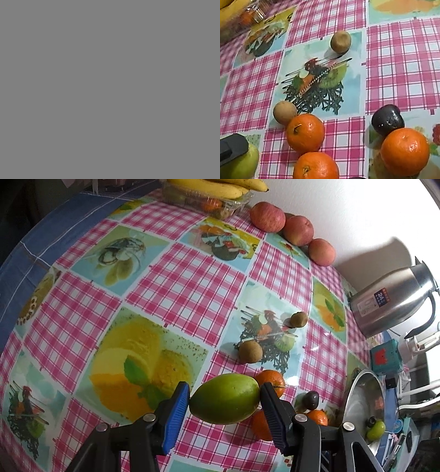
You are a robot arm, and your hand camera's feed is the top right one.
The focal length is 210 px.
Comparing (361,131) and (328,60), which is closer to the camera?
(361,131)

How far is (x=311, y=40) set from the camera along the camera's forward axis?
28.9cm

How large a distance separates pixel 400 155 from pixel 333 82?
0.120 metres

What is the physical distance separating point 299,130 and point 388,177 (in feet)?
0.284

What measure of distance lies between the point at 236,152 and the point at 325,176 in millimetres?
74

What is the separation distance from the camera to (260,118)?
0.256m

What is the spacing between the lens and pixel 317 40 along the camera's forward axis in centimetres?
28.4

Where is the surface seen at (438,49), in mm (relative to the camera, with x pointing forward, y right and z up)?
(197, 109, 47)

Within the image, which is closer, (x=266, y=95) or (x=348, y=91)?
(x=348, y=91)

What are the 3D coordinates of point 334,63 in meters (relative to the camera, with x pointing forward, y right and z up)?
(0.246, 0.005, 0.031)

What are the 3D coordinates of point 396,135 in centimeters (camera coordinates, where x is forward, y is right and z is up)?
(14.0, 4.7, -3.2)

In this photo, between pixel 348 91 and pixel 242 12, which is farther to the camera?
pixel 242 12

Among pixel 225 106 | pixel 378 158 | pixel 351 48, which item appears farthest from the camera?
pixel 225 106

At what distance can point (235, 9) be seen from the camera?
0.381 metres

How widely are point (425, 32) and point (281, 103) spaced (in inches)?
6.95

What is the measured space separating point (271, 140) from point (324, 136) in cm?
7.6

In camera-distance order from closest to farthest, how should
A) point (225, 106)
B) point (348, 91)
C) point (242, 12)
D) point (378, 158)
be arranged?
1. point (378, 158)
2. point (348, 91)
3. point (225, 106)
4. point (242, 12)

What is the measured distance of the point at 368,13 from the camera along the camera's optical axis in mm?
270

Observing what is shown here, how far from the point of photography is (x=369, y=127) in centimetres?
18.4

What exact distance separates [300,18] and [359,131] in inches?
8.96

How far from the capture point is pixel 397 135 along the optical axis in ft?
0.460

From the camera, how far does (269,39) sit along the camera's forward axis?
34.1 cm

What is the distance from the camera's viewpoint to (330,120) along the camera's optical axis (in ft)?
0.675
